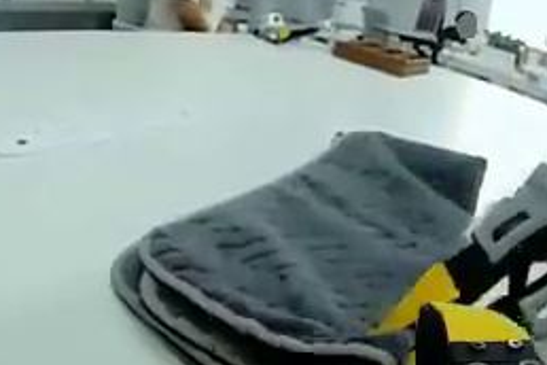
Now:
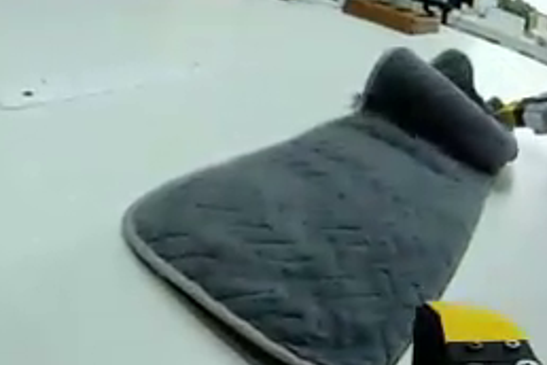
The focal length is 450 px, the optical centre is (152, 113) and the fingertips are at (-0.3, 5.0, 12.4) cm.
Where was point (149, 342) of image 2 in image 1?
out of view
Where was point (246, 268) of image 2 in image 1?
[235, 304]
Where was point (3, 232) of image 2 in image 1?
out of view
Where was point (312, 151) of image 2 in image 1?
[301, 189]
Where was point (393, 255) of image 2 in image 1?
[380, 284]
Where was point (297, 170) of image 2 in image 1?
[287, 206]
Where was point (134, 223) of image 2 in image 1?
[122, 272]
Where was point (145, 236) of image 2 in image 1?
[134, 280]
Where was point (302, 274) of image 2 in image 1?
[293, 302]
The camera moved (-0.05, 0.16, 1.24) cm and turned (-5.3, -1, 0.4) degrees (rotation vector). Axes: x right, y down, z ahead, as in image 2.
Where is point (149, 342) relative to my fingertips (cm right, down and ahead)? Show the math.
In image 1: out of view, so can't triangulate
Estimated depth ≈ 17.9 cm
Right of the camera ≈ -0.1 cm
Down from the camera ≈ 10.0 cm
Offset = (right, down, depth) − fingertips = (-0.1, 10.0, 17.9) − (-0.3, 5.0, 12.4) = (0.2, 5.0, 5.5) cm
Between the fingers? no
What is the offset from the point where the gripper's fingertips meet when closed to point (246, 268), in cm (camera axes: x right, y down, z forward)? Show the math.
In image 1: (235, 304)
Lens distortion: too large to triangulate
Estimated depth ≈ 21.0 cm
Right of the camera ≈ 4.7 cm
Down from the camera ≈ 7.6 cm
Offset = (right, down, depth) − fingertips = (4.7, 7.6, 21.0) − (-0.3, 5.0, 12.4) = (5.0, 2.6, 8.6) cm
Between the fingers? no
